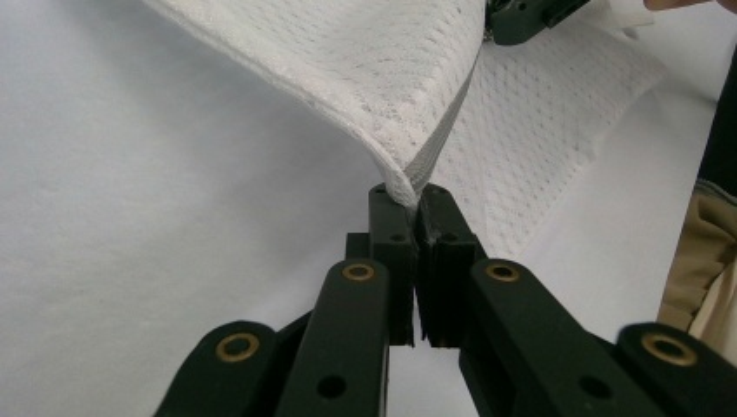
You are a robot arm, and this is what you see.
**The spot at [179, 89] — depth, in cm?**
12.0

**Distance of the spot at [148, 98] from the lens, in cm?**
11.5

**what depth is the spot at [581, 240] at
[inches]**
7.3

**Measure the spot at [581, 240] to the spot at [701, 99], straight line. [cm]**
20.5

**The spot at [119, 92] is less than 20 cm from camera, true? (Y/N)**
Y

